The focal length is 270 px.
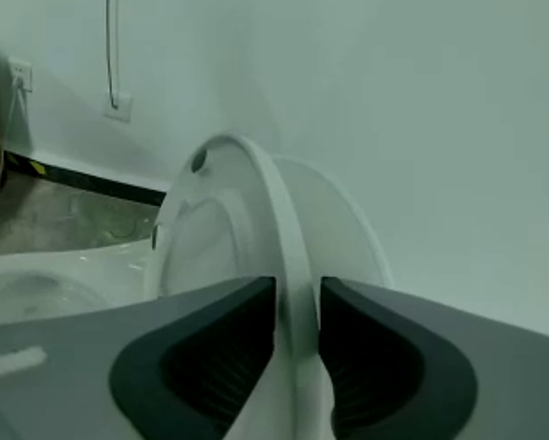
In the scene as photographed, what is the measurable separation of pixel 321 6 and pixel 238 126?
1.460 ft

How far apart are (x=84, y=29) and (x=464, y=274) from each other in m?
0.969

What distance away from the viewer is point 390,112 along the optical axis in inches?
18.46

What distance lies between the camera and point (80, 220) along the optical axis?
86.7cm

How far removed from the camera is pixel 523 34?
0.215 meters

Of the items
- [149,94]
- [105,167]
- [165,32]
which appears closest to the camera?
[165,32]

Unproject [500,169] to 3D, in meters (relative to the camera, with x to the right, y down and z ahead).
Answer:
(0.291, -0.051, 0.273)

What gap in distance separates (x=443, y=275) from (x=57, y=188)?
46.71 inches

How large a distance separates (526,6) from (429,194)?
326mm

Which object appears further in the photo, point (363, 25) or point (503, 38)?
point (363, 25)

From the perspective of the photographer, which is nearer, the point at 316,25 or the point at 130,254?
the point at 130,254

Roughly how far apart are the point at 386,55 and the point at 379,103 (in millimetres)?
118

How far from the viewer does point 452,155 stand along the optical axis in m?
0.343

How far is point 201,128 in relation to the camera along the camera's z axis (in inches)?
31.93

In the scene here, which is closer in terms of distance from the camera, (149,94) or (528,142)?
(528,142)

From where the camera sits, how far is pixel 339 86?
652mm

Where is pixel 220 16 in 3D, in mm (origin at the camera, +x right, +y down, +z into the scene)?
(-151, -501, 548)

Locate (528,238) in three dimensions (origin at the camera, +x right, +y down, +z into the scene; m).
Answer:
(0.291, 0.039, 0.239)

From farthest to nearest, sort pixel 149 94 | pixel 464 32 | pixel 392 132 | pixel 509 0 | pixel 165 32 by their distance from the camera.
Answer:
pixel 149 94 → pixel 165 32 → pixel 392 132 → pixel 464 32 → pixel 509 0

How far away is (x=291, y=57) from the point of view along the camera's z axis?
65.6 centimetres

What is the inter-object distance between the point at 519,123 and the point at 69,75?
102.6 centimetres

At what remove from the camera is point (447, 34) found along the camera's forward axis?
1.101ft

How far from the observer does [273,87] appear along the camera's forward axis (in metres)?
0.726
